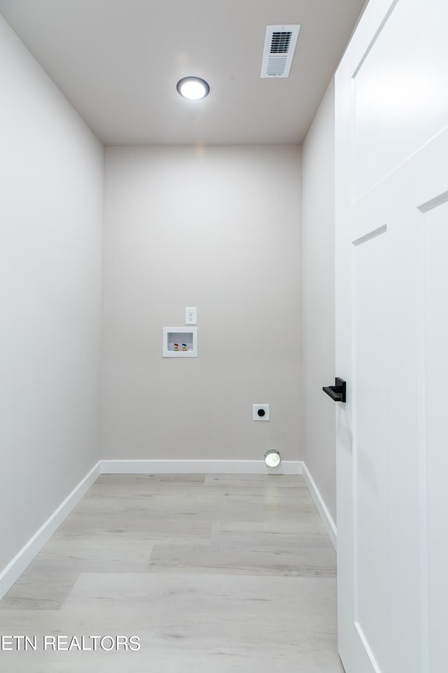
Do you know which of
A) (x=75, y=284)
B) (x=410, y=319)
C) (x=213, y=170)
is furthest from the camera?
(x=213, y=170)

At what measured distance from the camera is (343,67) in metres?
1.24

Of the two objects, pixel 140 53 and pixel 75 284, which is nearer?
pixel 140 53

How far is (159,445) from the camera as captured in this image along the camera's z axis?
2.85 m

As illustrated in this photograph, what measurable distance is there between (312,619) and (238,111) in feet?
8.60

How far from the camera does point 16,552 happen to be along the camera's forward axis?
1.70 metres

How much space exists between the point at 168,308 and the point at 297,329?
38.4 inches

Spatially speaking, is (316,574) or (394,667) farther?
(316,574)

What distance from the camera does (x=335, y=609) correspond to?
150 centimetres

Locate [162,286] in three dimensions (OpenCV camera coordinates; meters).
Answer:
(-0.46, -0.37, 2.83)

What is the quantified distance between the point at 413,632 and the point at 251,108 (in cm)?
251

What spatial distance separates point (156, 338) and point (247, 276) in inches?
32.3

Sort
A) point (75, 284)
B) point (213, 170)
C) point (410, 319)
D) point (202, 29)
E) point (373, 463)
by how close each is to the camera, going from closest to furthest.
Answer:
point (410, 319) → point (373, 463) → point (202, 29) → point (75, 284) → point (213, 170)

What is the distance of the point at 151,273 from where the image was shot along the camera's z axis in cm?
283

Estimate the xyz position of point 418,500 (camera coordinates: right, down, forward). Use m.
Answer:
(0.40, 0.34, 0.79)

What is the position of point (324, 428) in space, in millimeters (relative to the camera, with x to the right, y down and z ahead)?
(583, 533, 2206)

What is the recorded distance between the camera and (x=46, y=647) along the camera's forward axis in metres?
1.33

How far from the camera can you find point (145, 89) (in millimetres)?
2117

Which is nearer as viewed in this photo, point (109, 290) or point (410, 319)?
point (410, 319)

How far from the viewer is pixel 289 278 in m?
2.82

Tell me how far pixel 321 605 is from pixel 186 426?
60.6 inches

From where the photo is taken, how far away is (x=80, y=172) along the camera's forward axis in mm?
2386

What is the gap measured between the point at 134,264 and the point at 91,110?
100 centimetres
